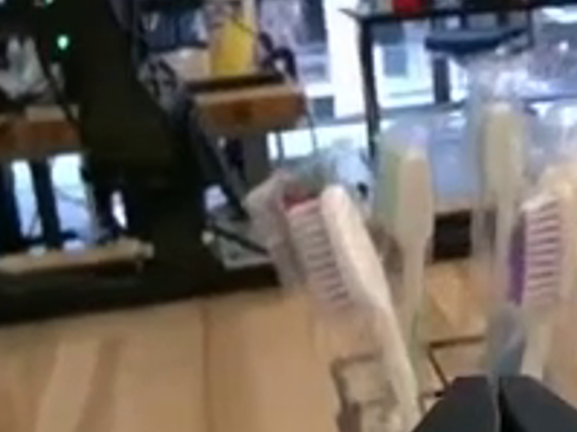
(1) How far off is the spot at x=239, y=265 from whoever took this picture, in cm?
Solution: 73.6 centimeters
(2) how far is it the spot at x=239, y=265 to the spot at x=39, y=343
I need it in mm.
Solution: 154 millimeters
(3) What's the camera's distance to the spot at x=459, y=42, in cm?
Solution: 443.6 centimeters
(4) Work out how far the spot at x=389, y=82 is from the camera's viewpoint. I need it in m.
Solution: 4.549 meters
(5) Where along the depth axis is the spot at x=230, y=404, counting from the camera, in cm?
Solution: 55.9 centimeters
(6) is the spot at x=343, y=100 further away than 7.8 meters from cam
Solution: No
